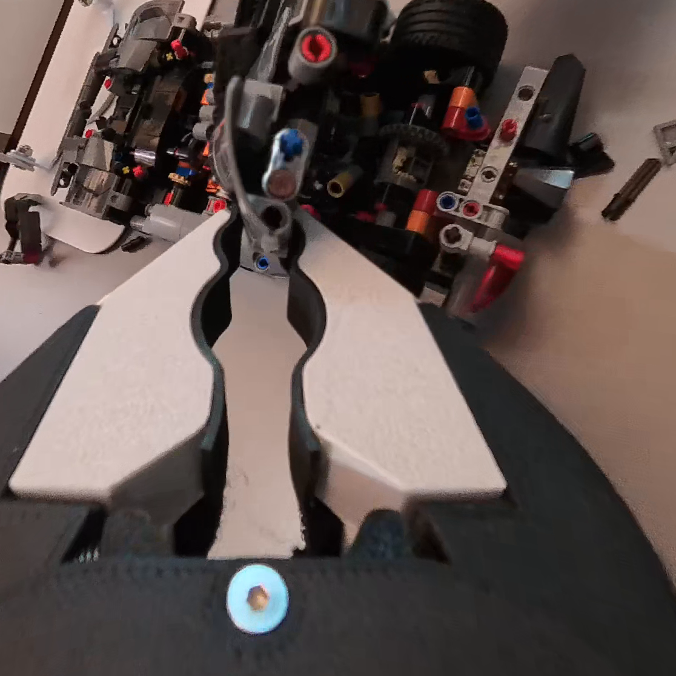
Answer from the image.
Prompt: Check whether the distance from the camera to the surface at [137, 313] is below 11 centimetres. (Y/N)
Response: Y

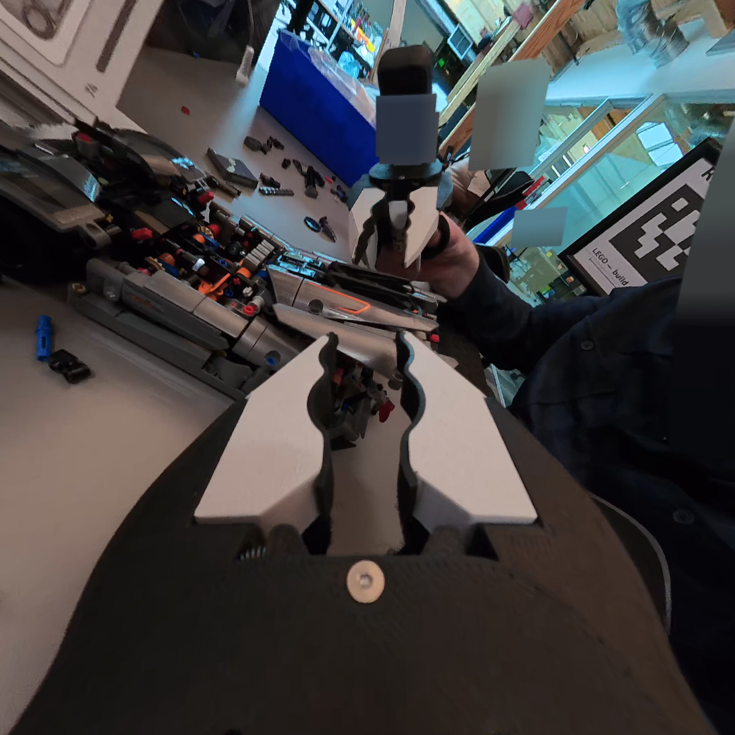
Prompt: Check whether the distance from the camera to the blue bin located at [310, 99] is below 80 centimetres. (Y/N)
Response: Y

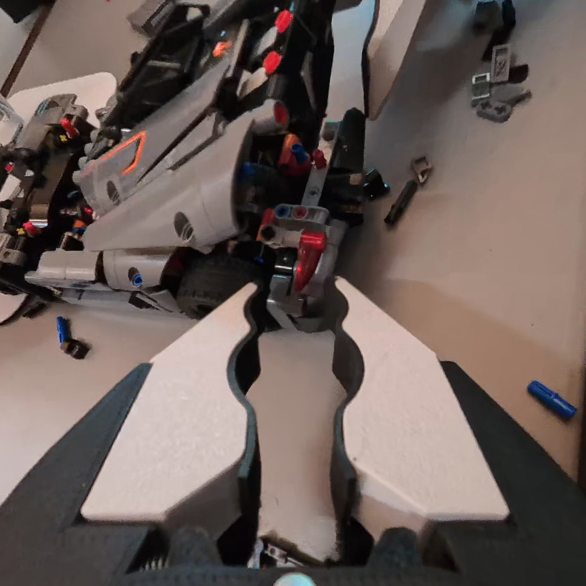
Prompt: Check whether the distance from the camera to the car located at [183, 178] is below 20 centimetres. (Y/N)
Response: Y

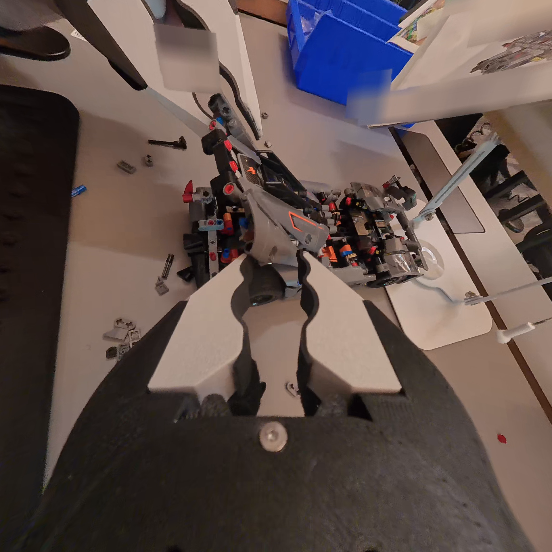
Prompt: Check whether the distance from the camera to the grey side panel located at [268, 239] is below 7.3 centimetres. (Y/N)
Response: N

